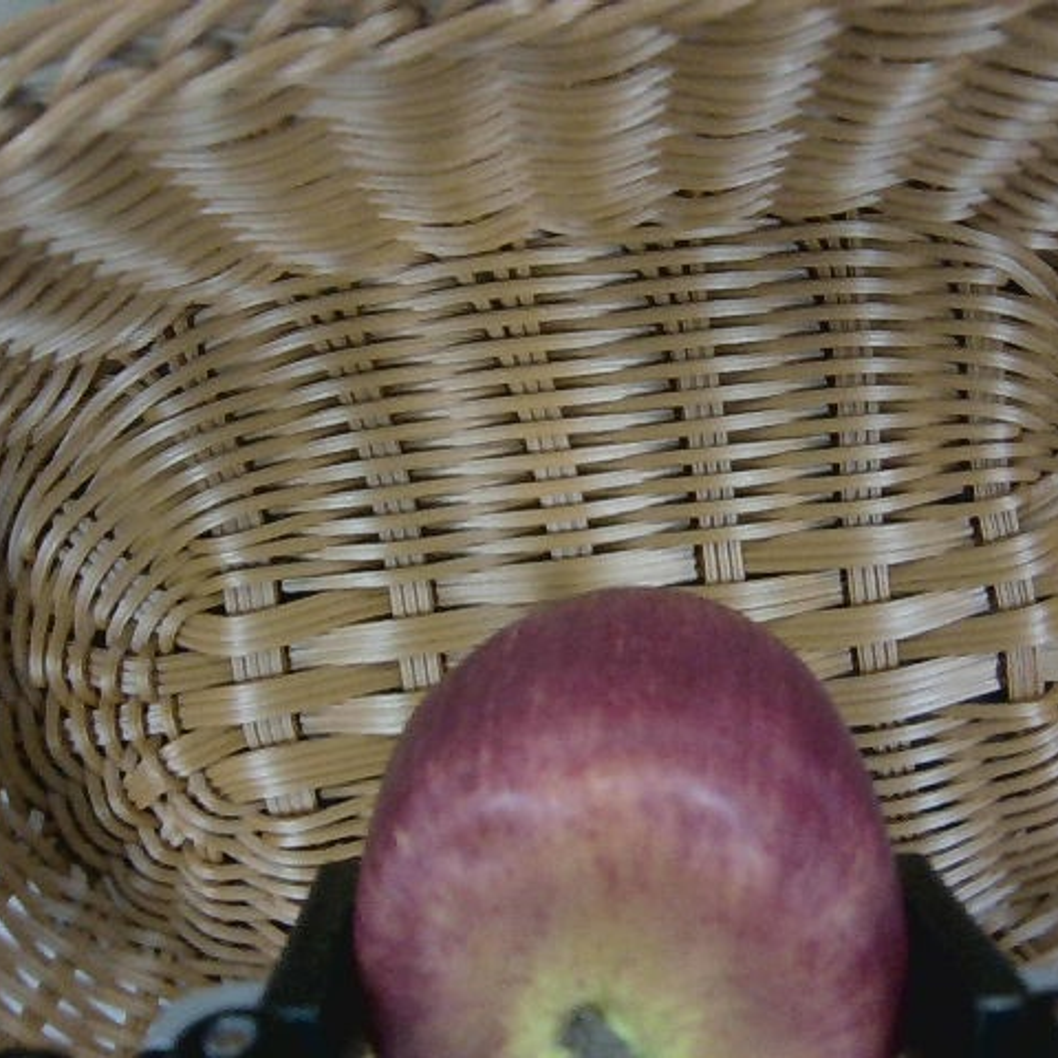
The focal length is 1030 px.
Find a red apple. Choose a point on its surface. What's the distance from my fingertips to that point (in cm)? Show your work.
Where the fingertips would meet: at (617, 898), depth ~ 16.0 cm
Red apple: at (629, 858), depth ~ 11.8 cm
Forward = object depth - fingertip depth = 11.8 - 16.0 = -4.2 cm
Right of the fingertips ~ -0.2 cm
Down from the fingertips ~ -2.0 cm
Total distance = sqrt(forward**2 + right**2 + down**2) = sqrt((-4.2)**2 + (-0.2)**2 + (-2.0)**2) = 4.7 cm
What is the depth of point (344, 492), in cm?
20.4
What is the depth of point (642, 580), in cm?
21.1
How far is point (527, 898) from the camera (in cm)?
12.0
